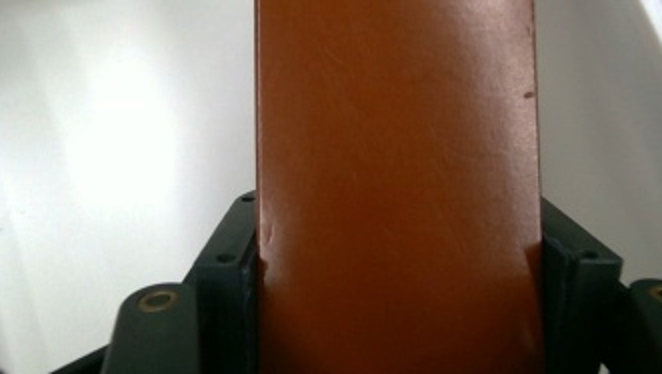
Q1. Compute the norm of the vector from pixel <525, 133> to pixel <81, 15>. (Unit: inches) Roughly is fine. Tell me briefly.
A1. approx 6 inches

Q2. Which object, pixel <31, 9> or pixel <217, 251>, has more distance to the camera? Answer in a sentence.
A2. Pixel <31, 9> lies farther out.

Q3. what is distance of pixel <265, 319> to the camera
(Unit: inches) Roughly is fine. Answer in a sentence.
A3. Pixel <265, 319> sits about 3 inches away.

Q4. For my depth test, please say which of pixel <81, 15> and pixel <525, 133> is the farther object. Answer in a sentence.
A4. Pixel <81, 15> is deeper.

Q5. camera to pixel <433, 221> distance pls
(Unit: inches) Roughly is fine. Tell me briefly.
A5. About 3 inches.

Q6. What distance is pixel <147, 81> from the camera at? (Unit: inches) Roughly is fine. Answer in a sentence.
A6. I'd say 6 inches.

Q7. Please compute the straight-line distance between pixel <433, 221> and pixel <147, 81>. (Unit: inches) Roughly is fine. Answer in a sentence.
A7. It's about 5 inches.

